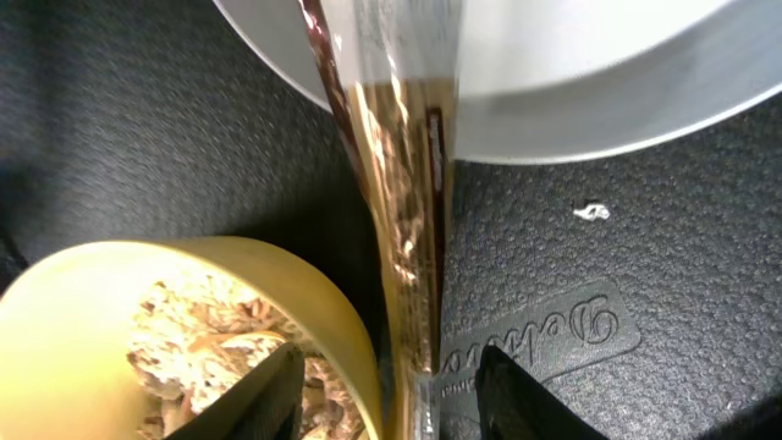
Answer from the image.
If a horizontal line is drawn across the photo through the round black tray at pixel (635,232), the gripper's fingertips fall below it.
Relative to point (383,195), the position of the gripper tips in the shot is lower.
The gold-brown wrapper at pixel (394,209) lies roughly 4cm from the fingertips.
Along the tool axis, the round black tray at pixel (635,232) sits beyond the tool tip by 3cm.
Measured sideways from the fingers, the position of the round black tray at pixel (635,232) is 7cm right.
